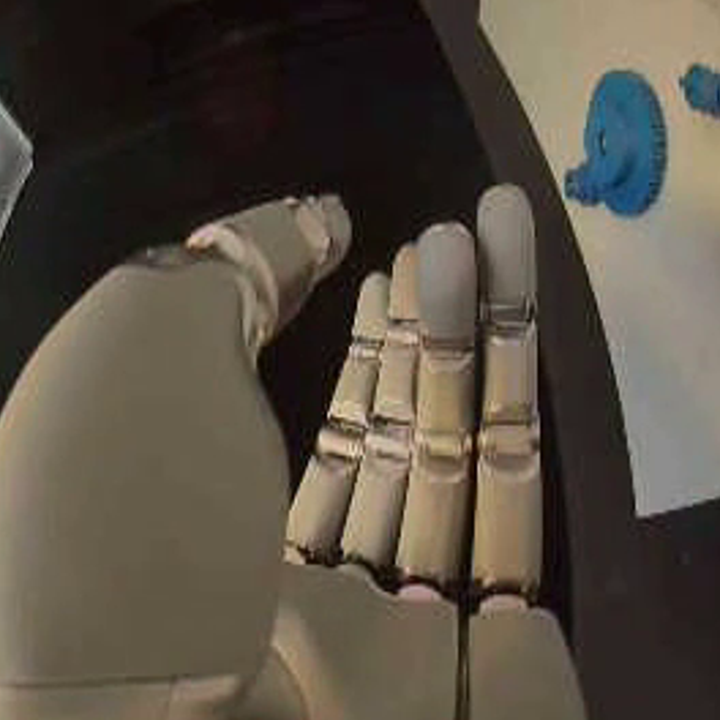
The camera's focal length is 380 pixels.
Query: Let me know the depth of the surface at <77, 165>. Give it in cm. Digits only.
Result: 105.8
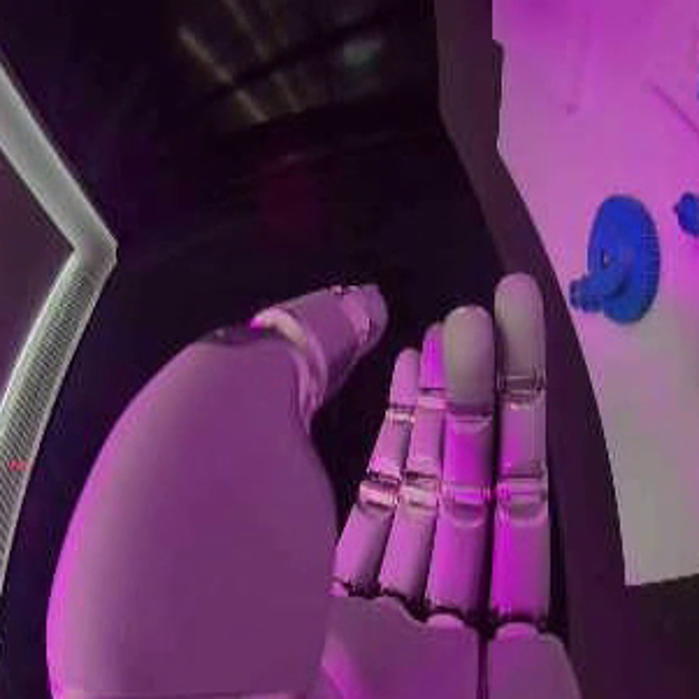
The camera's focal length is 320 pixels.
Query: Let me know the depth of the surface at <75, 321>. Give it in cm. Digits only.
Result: 124.5
